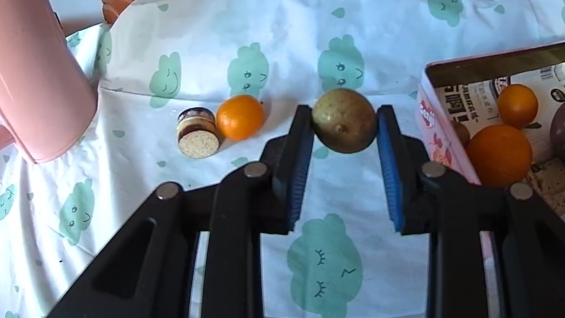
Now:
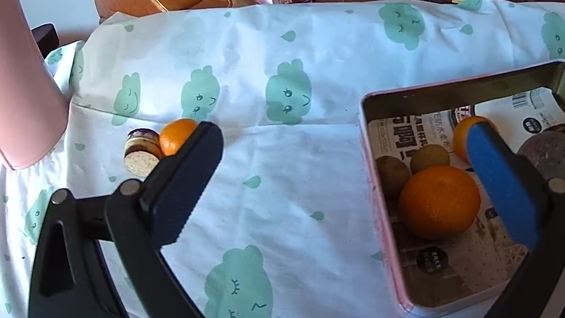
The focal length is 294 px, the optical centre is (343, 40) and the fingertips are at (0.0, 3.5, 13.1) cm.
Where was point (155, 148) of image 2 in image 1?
[212, 127]
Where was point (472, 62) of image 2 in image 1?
[505, 38]
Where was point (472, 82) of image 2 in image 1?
[509, 55]
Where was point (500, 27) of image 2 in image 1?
[526, 8]
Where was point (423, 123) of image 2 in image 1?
[469, 91]
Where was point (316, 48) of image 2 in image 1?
[366, 24]
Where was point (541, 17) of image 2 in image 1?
[560, 1]
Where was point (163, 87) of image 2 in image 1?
[207, 65]
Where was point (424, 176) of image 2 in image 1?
[488, 133]
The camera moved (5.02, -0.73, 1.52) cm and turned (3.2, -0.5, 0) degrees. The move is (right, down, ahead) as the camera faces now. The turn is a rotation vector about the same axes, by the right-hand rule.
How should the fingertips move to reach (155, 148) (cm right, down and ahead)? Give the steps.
Match in image 1: (212, 127)
Lens distortion: too large to triangulate
Estimated depth ≈ 18.8 cm
Right of the camera ≈ -15.0 cm
Down from the camera ≈ 8.6 cm
From the fingertips = (right, down, depth) − fingertips = (-15.0, 8.6, 18.8) − (0.0, 3.5, 13.1) = (-15.0, 5.1, 5.7) cm
If I closed now, would that point be between the fingertips? no
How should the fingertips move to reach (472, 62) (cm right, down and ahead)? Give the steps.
Match in image 1: (505, 38)
Lens distortion: too large to triangulate
Estimated depth ≈ 25.4 cm
Right of the camera ≈ 12.0 cm
Down from the camera ≈ 2.0 cm
From the fingertips = (right, down, depth) − fingertips = (12.0, 2.0, 25.4) − (0.0, 3.5, 13.1) = (12.0, -1.5, 12.3) cm
If I closed now, would that point be between the fingertips? no
